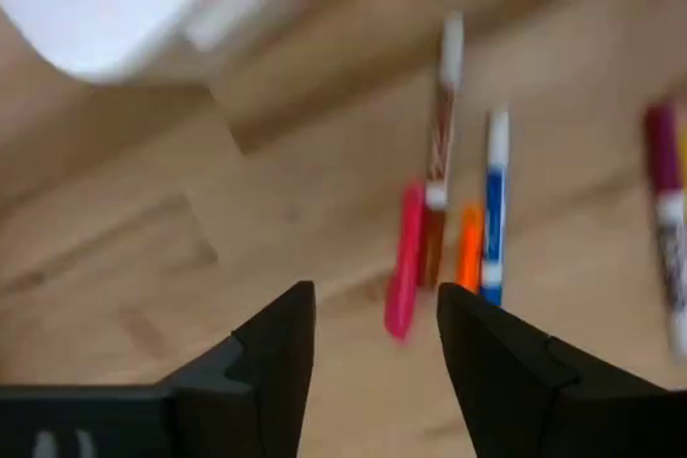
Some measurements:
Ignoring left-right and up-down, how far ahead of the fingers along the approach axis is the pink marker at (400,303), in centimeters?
10.4cm

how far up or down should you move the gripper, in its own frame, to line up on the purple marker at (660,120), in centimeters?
3.9cm up

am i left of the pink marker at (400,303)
yes

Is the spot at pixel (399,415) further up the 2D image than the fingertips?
no

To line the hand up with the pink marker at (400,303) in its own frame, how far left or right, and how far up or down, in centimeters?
1.9cm right; 5.8cm down

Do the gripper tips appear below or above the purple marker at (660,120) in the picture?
below

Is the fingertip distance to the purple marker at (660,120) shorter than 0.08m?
no

